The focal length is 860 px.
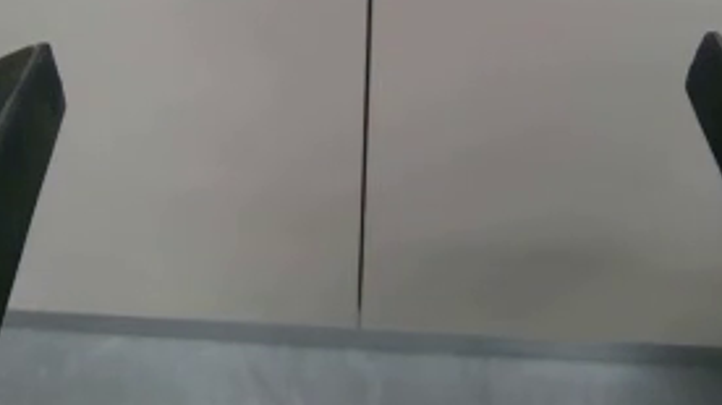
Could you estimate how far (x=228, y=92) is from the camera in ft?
1.688

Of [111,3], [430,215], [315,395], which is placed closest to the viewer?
[111,3]

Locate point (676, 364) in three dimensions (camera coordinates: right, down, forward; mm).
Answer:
(292, 149, 832)

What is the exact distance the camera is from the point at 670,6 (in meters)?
0.469

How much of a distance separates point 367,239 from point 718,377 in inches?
16.10

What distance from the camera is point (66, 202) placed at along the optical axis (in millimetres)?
592

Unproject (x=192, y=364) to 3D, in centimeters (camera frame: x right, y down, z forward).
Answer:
(-16.0, 15.0, 81.5)

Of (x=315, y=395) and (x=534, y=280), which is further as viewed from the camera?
(x=315, y=395)

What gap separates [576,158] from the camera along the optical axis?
22.10 inches

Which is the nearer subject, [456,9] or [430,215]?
[456,9]

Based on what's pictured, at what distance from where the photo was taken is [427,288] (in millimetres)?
669

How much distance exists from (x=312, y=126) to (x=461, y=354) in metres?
0.365

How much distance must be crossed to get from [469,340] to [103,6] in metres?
0.495

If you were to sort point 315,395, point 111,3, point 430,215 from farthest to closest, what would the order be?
point 315,395 > point 430,215 > point 111,3

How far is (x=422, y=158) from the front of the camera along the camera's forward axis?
1.837ft

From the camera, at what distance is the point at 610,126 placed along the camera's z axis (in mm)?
539

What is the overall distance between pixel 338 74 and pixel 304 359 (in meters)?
0.391

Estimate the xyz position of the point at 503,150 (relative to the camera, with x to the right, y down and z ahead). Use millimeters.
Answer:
(90, -35, 554)

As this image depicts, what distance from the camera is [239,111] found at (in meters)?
0.526

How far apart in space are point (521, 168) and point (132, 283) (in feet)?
1.017

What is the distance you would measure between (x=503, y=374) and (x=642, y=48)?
419 mm

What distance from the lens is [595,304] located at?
68.8 centimetres

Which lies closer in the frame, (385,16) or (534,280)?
(385,16)
